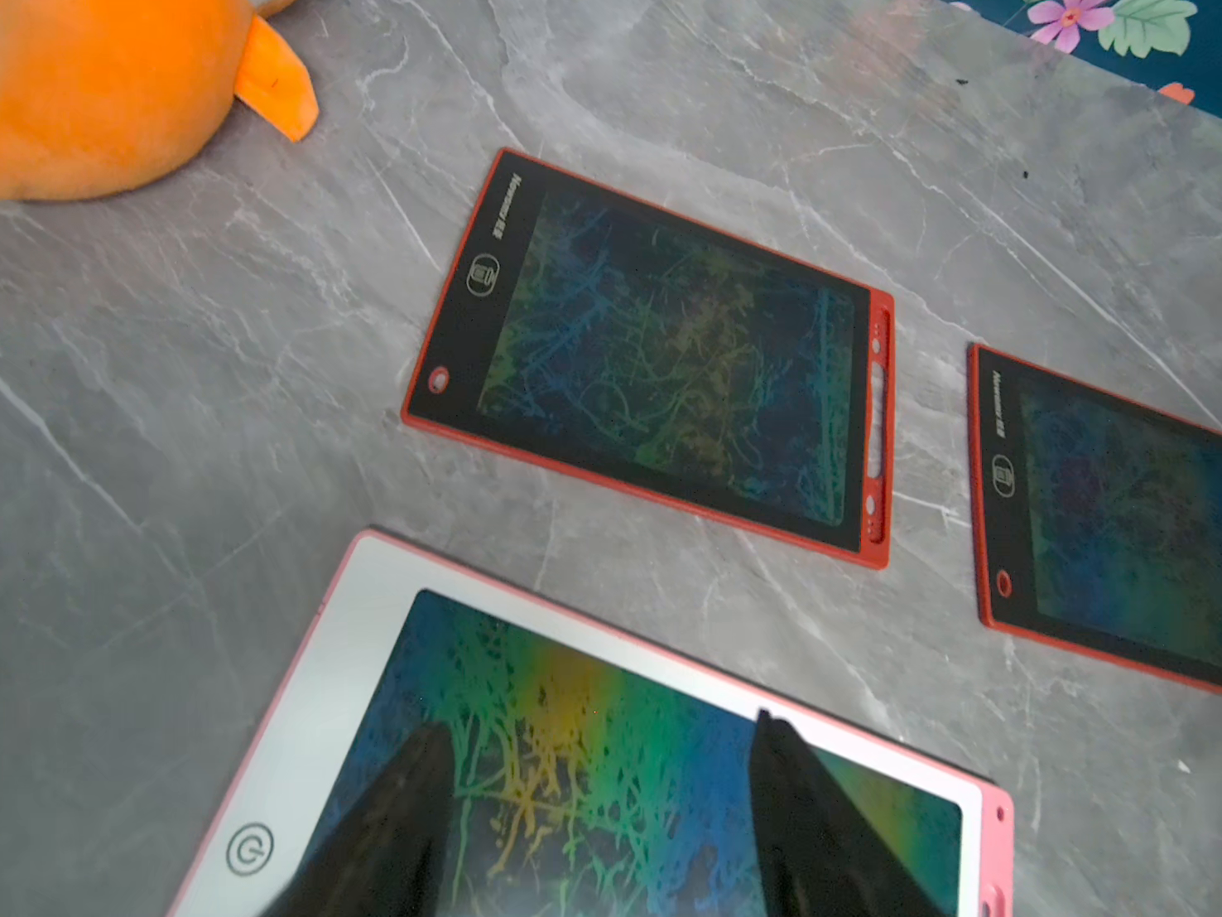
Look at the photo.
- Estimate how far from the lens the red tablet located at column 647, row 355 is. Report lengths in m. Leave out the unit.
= 0.259
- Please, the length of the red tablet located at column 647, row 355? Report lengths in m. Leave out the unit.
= 0.224
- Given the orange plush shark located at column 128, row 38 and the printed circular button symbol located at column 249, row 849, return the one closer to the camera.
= printed circular button symbol
